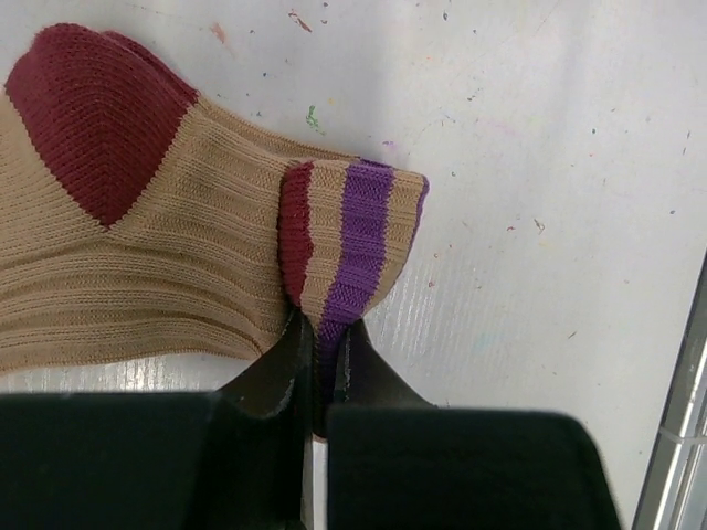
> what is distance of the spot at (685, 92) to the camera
Maybe 19.8 centimeters.
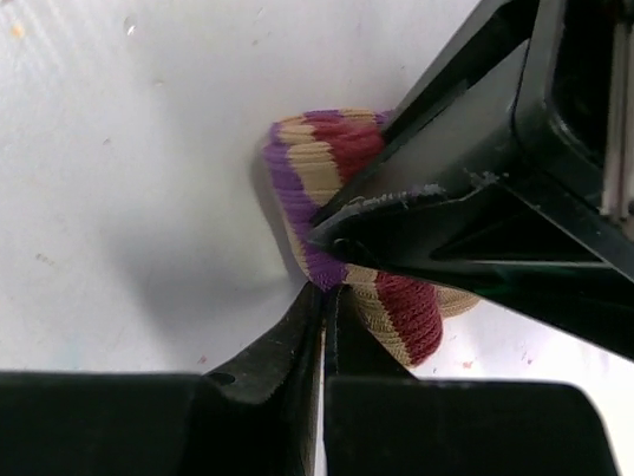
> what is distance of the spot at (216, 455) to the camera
Maybe 4.1 centimeters.
